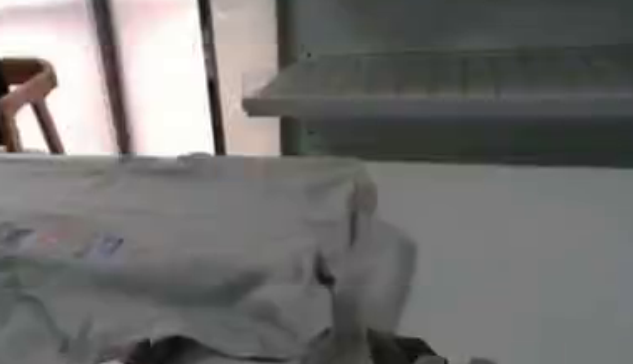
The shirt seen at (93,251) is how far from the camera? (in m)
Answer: 0.386
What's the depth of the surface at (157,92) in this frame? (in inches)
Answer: 72.2
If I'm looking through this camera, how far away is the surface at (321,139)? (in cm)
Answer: 148.5
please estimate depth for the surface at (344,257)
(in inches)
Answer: 14.6
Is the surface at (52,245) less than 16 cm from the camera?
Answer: nope
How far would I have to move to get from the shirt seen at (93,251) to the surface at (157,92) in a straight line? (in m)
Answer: 1.533
